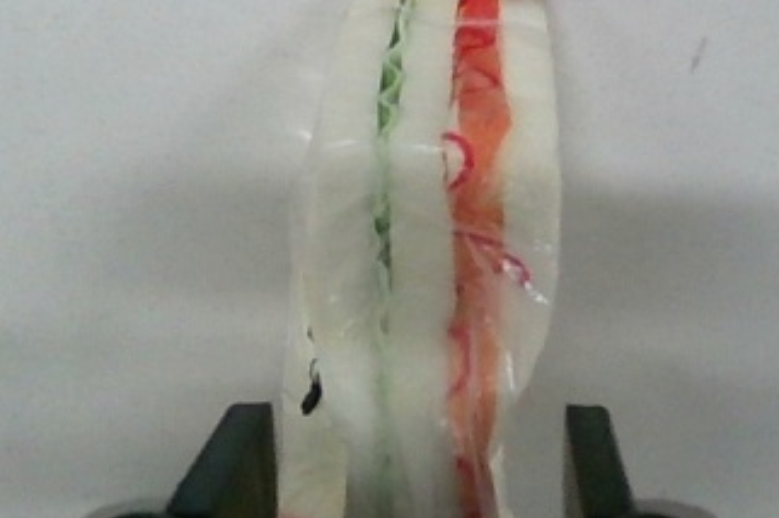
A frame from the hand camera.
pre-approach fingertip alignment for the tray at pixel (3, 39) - Left 106 mm, up 67 mm
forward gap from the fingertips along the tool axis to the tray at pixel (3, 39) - 76 mm
